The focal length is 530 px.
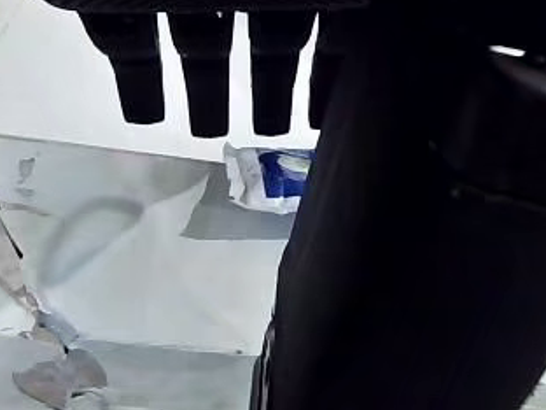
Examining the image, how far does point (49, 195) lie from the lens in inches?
7.48

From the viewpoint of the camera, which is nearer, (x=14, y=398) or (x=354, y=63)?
(x=354, y=63)

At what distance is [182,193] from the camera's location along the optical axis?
19.8 cm

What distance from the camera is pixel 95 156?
0.670 ft

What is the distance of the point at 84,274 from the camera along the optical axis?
0.563 feet

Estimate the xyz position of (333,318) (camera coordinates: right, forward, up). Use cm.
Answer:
(0.6, 5.6, -1.2)

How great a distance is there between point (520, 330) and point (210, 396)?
15.3 cm

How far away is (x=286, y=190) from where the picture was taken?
0.169m

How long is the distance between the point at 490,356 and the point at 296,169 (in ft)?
0.413

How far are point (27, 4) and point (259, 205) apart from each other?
0.588 ft

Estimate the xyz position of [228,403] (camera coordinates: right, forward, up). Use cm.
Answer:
(-1.5, 18.8, -6.8)

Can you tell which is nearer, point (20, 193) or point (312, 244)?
point (312, 244)

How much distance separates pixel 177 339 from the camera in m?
0.161

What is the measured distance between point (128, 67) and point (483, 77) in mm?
107

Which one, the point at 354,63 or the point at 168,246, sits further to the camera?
the point at 168,246

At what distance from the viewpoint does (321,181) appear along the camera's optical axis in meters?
0.060

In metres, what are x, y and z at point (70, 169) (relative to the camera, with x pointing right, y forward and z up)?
(-0.074, 0.198, 0.013)

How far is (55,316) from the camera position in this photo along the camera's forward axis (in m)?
0.162

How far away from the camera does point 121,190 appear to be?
0.195 metres

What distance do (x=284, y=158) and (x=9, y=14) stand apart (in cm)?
17.0
